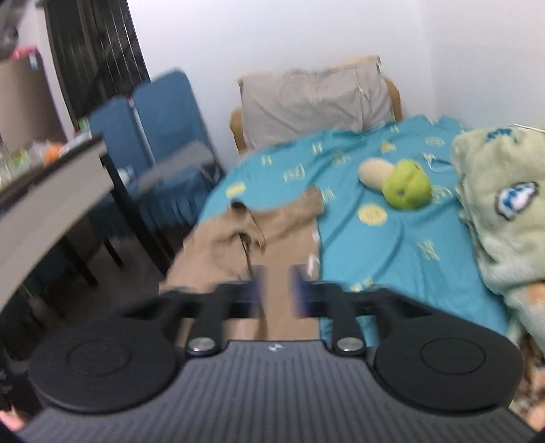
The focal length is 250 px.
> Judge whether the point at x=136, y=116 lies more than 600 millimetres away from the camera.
Yes.
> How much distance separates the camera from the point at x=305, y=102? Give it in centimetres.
Roughly 88 centimetres.
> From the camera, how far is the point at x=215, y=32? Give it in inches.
Roughly 40 inches.
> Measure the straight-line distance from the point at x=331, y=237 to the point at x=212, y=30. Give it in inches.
Roughly 48 inches.
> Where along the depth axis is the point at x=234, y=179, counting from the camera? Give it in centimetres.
Roughly 67 centimetres.
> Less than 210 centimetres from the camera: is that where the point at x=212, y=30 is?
Yes.
